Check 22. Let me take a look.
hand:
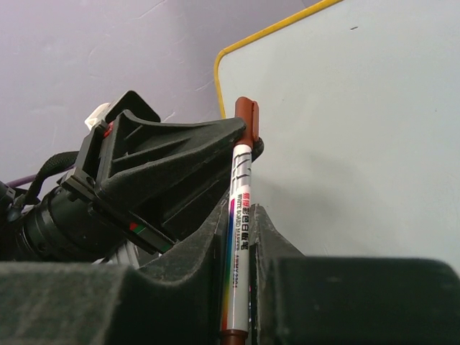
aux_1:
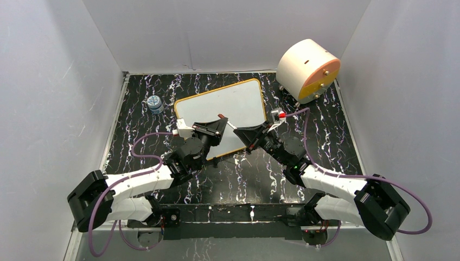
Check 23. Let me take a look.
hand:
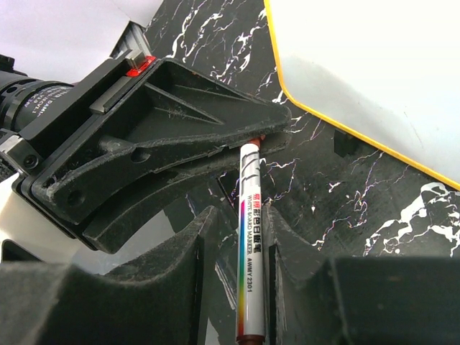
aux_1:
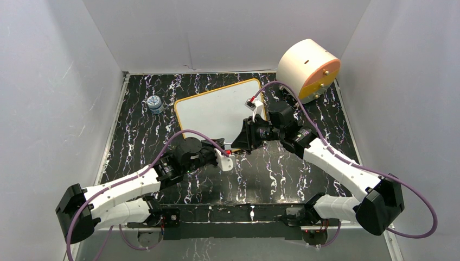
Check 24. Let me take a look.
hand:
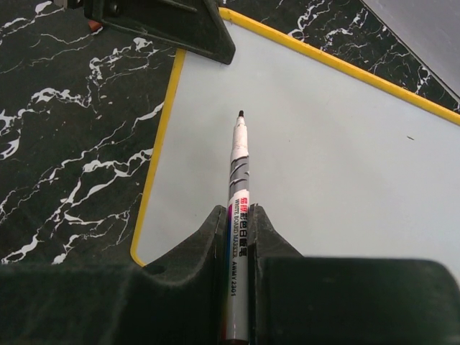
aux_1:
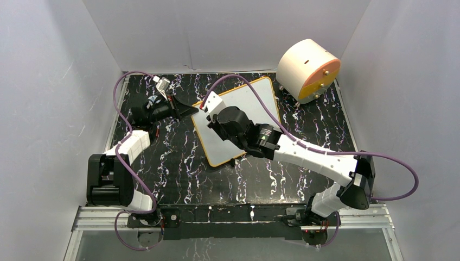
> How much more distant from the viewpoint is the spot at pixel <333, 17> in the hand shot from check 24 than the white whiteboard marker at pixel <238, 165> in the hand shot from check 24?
35.6 centimetres
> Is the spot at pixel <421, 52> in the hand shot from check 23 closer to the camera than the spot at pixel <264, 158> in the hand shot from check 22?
yes
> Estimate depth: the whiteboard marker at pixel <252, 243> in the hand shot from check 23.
12.1 centimetres
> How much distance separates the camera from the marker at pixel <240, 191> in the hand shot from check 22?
14.8 centimetres
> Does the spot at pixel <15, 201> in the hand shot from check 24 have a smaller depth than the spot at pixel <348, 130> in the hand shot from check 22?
no
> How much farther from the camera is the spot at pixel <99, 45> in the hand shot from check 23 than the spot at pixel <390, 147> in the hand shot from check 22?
47.9 centimetres
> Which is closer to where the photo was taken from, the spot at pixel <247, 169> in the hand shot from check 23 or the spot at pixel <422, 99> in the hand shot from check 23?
the spot at pixel <247, 169> in the hand shot from check 23
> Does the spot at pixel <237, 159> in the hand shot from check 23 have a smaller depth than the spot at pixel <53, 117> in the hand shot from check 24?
yes
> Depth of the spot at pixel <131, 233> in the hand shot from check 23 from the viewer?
17.7 centimetres
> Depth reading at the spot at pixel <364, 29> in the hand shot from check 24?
52.0 centimetres
